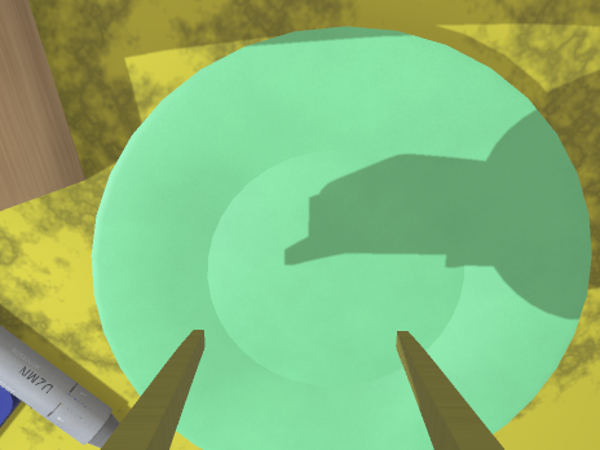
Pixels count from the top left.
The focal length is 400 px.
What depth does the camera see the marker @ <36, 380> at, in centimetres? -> 18.4
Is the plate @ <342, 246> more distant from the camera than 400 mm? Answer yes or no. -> no
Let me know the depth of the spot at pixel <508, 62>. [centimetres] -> 15.6
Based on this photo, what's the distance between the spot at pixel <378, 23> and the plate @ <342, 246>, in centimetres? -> 9.1
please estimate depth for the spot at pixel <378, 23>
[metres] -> 0.152
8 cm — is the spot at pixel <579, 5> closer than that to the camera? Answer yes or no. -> no
